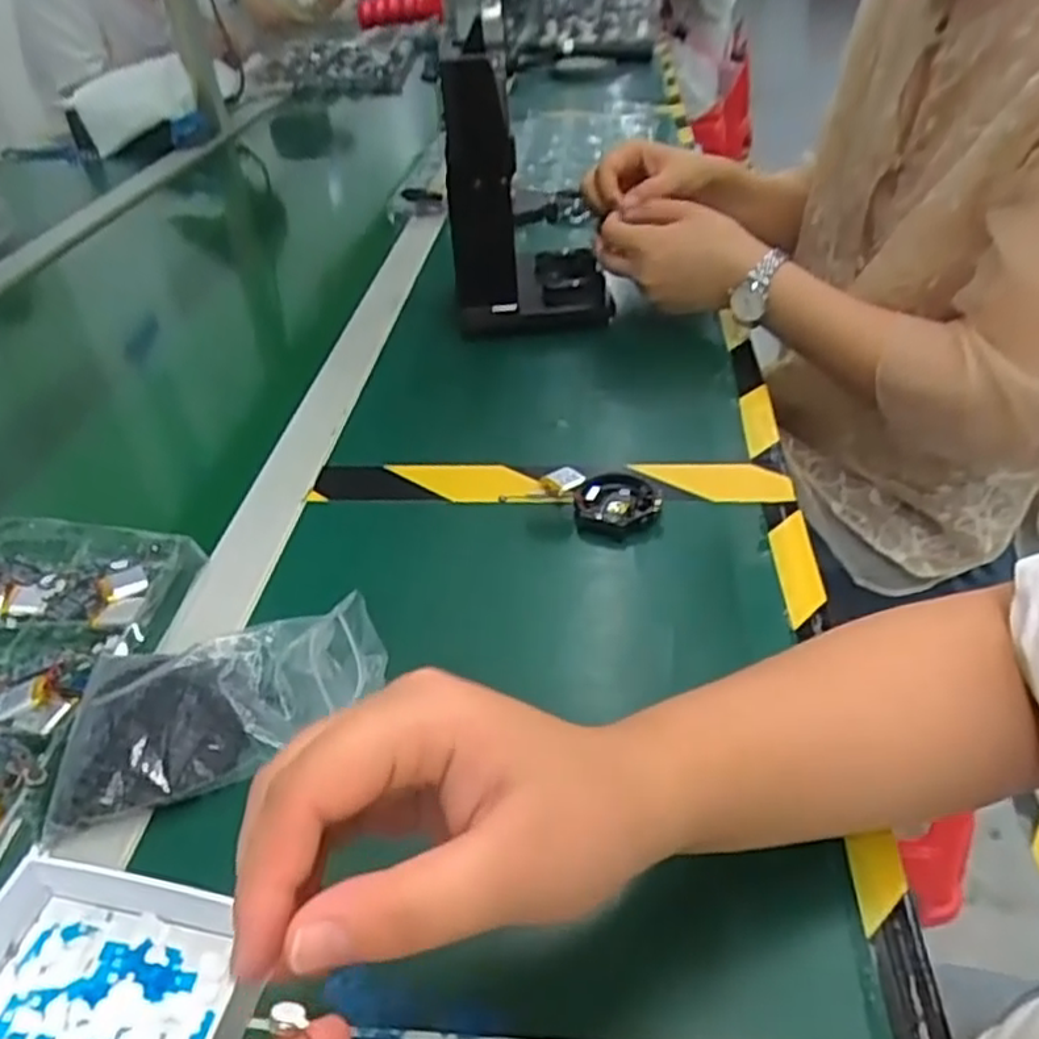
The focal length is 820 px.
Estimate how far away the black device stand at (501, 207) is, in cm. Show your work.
Endpoints: (485, 53), (512, 332)
Physical size ≈ 21.9 cm
Size in the image = √((512 − 485)² + (332 − 53)²) = 280 px
Depth = focal length × physical size ÷ size in the image = 820 × 21.9 ÷ 280 = 64.1 cm
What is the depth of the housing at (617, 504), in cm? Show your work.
Endpoints: (573, 503), (662, 503)
Physical size ≈ 5.3 cm
Size in the image = 662 − 573 = 89 px
Depth = focal length × physical size ÷ size in the image = 820 × 5.3 ÷ 89 = 48.8 cm
